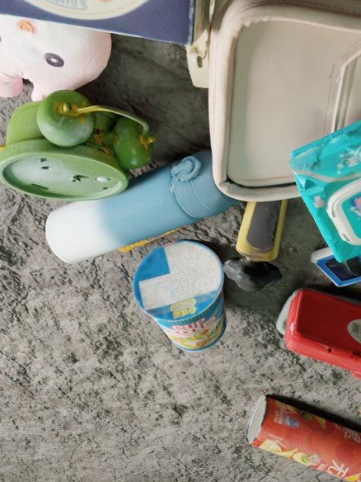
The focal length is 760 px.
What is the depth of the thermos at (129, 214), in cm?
74.8
